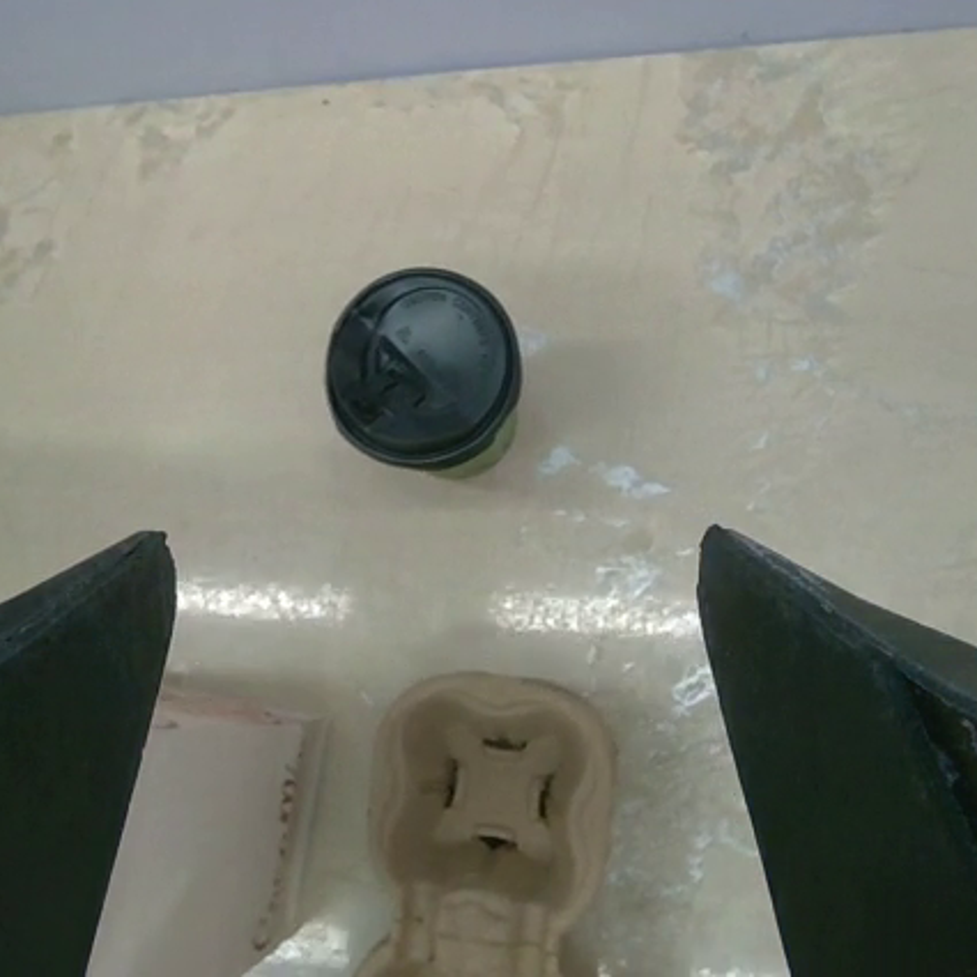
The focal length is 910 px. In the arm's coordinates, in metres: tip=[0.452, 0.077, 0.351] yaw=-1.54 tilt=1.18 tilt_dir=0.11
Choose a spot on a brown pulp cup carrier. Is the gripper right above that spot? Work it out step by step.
Brown pulp cup carrier: at (493, 768)
Going straight down, the gripper lands at: (567, 662)
Offset right in the image ≈ -0.035 m
Offset up in the image ≈ -0.051 m
Image right, in the arm's axes = (cos(yaw), sin(yaw)) = (cos(-1.54), sin(-1.54)) = (0.031, -1.000)
Image up, in the arm's axes = (-sin(yaw), cos(yaw)) = (1.000, 0.031)
Move = offset right × image right + offset up × image up = -0.035 × (0.031, -1.000) + (-0.051) × (1.000, 0.031) = (-0.052, 0.033) m
Goal = tip + move = (0.452, 0.077) + (-0.052, 0.033) = (0.400, 0.110) m
Distance to move = √((-0.052)² + 0.033²) = 0.062 m
Lined up (within 0.02 m)? 0.062 ≥ 0.02, so no
